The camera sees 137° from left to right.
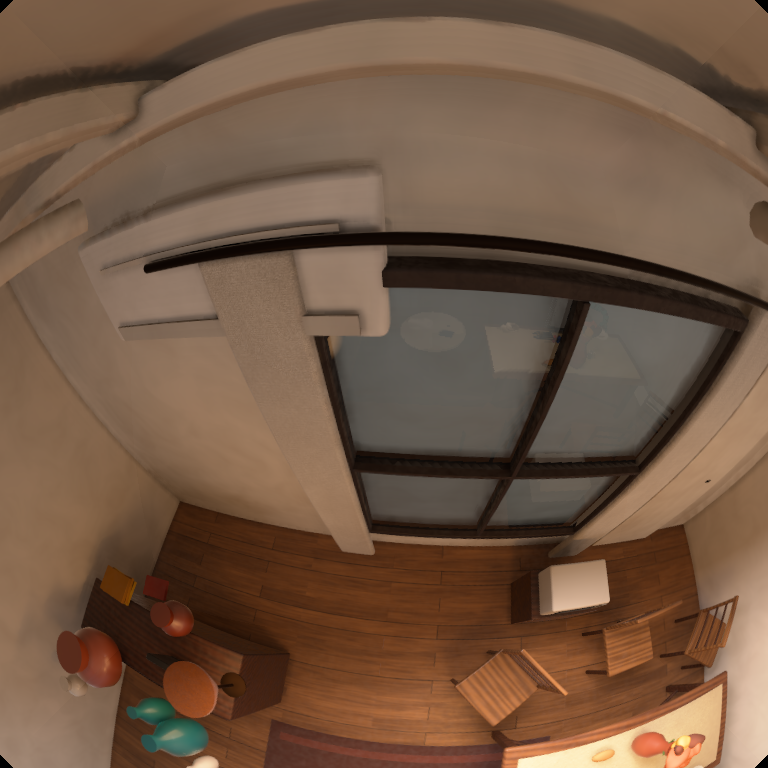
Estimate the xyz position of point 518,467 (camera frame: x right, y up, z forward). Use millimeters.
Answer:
(632, -392, 1388)

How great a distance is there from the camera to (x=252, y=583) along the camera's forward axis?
2494mm

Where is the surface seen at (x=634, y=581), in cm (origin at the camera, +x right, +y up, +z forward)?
(252.1, -198.7, 210.0)

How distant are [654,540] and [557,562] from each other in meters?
1.300

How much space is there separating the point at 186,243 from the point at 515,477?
5.449ft

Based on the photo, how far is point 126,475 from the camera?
233.2 cm

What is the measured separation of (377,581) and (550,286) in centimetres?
274.6

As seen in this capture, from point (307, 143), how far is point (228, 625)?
349.1 centimetres

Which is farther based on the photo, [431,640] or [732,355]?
[431,640]

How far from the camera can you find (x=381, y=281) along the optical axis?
828 mm

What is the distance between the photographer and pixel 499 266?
2.614 feet

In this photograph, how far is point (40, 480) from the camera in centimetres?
135.3

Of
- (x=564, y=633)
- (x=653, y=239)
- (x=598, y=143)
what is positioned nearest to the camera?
(x=598, y=143)

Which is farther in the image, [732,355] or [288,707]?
[288,707]

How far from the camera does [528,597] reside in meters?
1.898

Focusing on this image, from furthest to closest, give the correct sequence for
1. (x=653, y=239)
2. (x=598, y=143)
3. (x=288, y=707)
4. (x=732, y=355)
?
(x=288, y=707) → (x=732, y=355) → (x=653, y=239) → (x=598, y=143)

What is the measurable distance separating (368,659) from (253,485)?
1.779 m

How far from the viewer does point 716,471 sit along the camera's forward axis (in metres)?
1.417

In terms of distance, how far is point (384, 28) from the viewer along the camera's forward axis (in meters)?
0.234

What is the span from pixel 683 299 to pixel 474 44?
98.4cm

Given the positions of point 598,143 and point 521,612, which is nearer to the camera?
point 598,143

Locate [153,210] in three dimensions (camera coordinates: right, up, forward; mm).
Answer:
(-744, 560, 744)

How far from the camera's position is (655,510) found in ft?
6.102
